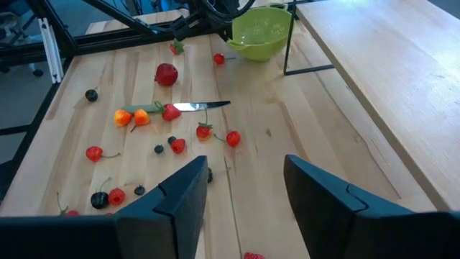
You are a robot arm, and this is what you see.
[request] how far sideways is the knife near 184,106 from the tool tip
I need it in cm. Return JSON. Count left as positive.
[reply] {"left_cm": 10}
